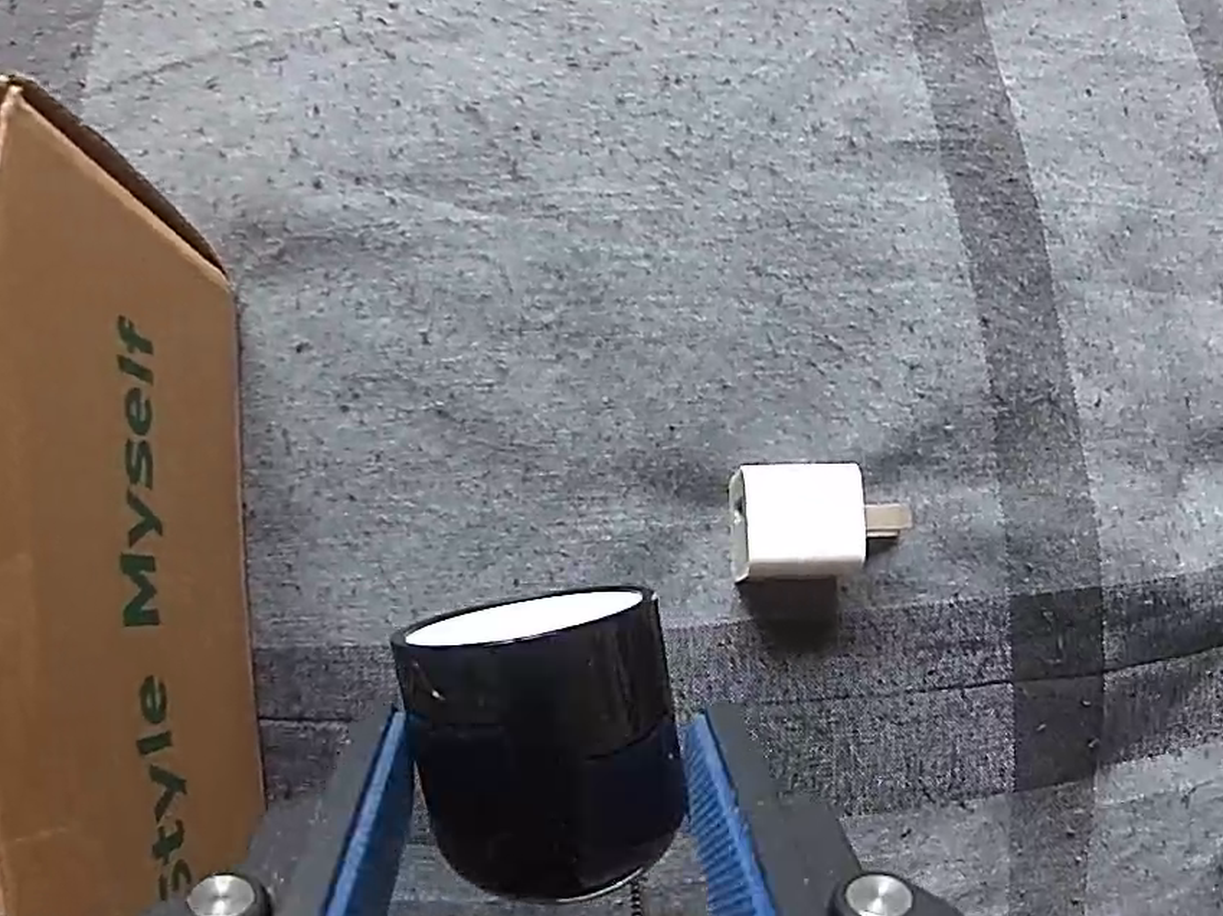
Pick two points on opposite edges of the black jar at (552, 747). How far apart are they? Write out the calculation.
Physical span ≈ 3.6 cm
Edge pixels: (419, 769), (676, 727)
Apparent span = √((676 − 419)² + (769 − 727)²) = 260 px
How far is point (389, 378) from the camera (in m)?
0.230
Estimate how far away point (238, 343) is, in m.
0.237
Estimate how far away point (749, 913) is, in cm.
8.2
